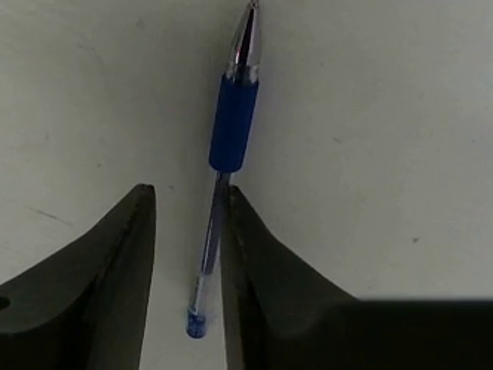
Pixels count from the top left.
**Question:** From fingertips to the pen at 235,118, what's the distance? In metres, please.
**Answer:** 0.028 m

